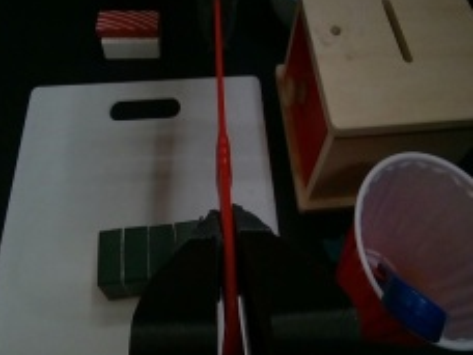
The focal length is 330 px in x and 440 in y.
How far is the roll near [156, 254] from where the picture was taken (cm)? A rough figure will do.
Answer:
27 cm
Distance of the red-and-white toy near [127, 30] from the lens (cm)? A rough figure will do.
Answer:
38 cm
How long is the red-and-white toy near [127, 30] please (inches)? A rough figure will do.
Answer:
3 in
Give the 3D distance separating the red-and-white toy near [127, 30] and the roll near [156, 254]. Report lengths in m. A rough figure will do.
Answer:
0.21 m
